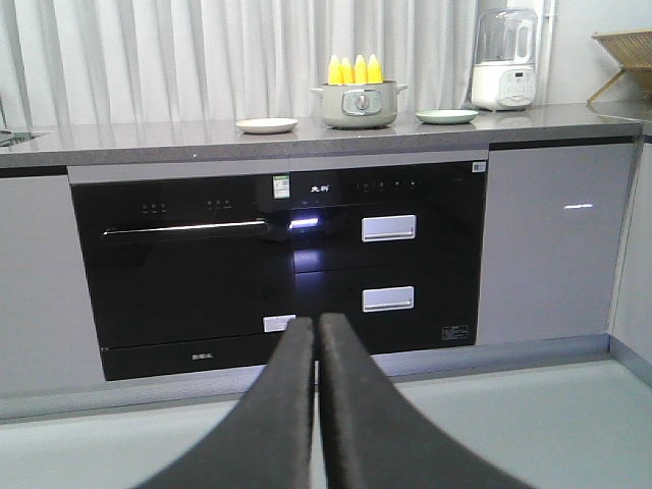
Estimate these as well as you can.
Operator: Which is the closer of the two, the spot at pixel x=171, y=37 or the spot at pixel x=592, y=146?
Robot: The spot at pixel x=592, y=146.
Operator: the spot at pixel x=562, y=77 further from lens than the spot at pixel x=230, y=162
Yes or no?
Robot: Yes.
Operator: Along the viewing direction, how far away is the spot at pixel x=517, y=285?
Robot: 1.64 m.
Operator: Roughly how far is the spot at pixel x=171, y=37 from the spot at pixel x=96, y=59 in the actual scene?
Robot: 0.29 m.
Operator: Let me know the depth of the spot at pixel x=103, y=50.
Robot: 1.84 m.
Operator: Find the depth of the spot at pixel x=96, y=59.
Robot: 1.86 m.
